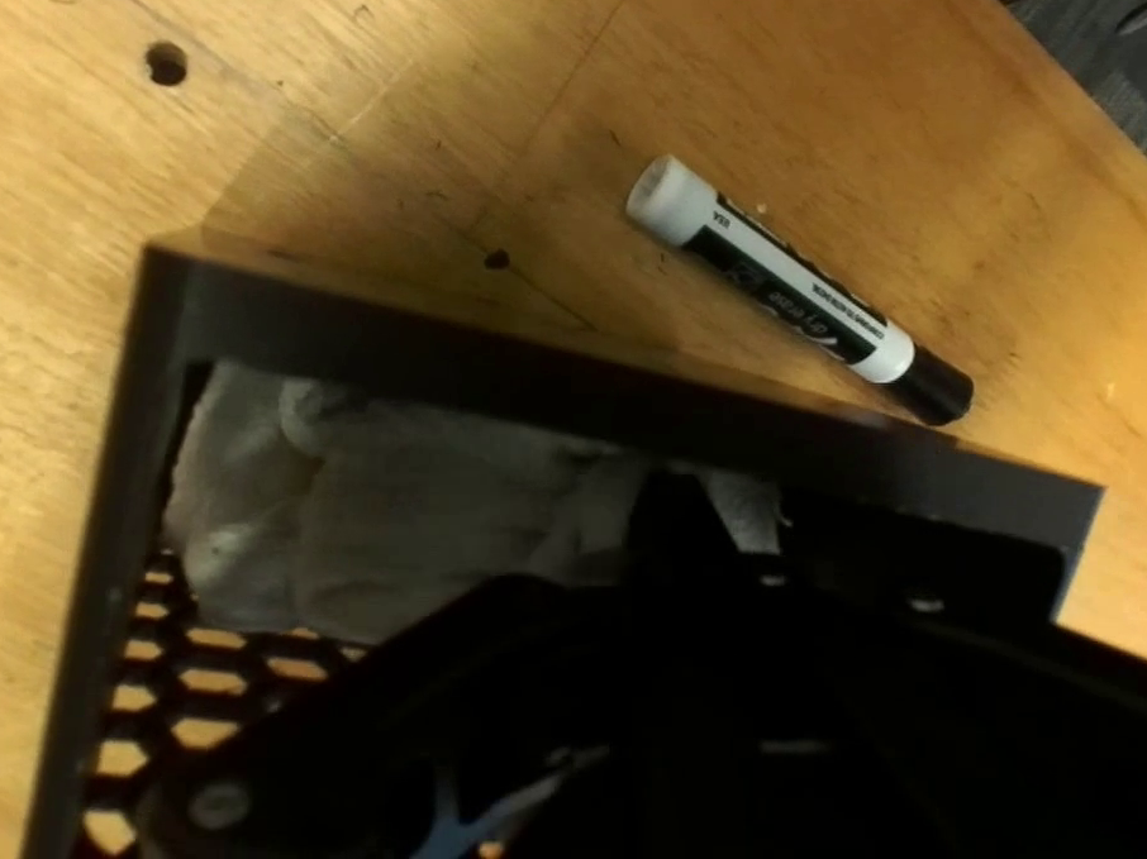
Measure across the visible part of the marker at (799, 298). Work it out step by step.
Physical size ≈ 1.6 cm
Edge pixels: (783, 320), (821, 270)
Size in pixels = √((821 - 783)² + (320 - 270)²) = 63 px
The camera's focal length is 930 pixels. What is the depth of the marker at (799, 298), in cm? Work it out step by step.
Depth = focal length · physical size / size in pixels = 930 · 1.6 / 63 = 23.6 cm
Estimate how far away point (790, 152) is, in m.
0.256
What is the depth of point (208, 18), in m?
0.212
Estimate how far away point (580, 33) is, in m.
0.235
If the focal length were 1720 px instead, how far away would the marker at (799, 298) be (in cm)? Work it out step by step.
Depth = focal length · physical size / size in pixels = 1720 · 1.6 / 63 = 43.7 cm
